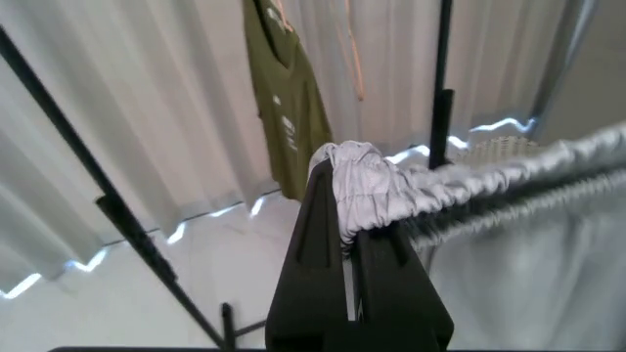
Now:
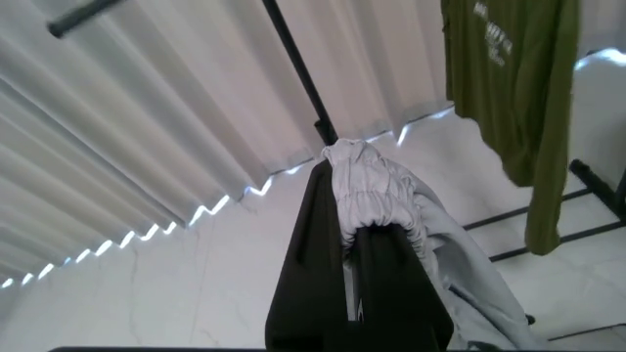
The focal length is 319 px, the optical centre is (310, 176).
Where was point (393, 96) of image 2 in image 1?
[246, 168]
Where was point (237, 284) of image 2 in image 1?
out of view
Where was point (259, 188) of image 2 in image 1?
[85, 262]
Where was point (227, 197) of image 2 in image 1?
[37, 274]
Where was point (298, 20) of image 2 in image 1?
[139, 81]
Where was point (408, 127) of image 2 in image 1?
[263, 199]
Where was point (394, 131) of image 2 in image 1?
[247, 203]
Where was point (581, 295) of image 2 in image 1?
out of view
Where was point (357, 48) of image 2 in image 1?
[205, 118]
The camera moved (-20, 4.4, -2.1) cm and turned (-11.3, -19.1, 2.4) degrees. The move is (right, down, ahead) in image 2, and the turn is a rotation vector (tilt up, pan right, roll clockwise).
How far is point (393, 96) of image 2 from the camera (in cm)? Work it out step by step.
Same point in image 1: (246, 168)
Lens distortion: small
Without the rotation = (246, 168) rotated by (11.3, 19.1, -2.4) degrees = (352, 104)
Shift in x = 352 − 393 = -41 px
Pixels from centre = 352 − 310 = 42 px
Depth = (focal length × move right − pixels from centre × move ahead) / shift = (319 × (-20) − 42 × (-2.1)) / (-41) = (-6380 − (-88.2)) / (-41) = -6291.8 / (-41) = 153.5 cm
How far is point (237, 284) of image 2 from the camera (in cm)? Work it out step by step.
Same point in image 1: out of view, so can't triangulate
Depth by eye ≈ 146.6 cm
